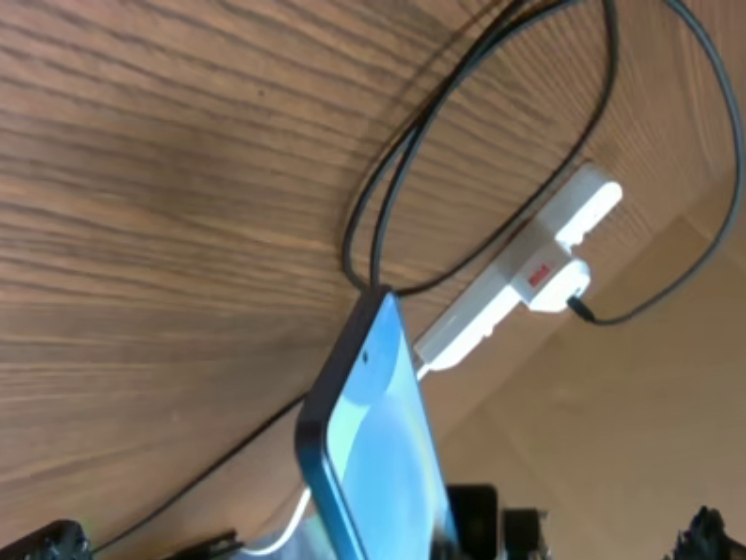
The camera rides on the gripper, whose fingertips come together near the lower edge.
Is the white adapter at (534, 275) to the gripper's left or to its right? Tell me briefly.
right

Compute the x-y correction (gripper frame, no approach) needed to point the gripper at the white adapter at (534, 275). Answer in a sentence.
It's 0.104 m to the right and 0.083 m down in the gripper's frame.

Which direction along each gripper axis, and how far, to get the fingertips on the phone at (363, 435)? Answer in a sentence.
You'd move 0.007 m to the left, 0.020 m down and 0.061 m forward.

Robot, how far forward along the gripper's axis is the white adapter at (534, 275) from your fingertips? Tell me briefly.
Close to 0.353 m.

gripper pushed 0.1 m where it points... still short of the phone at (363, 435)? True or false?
false

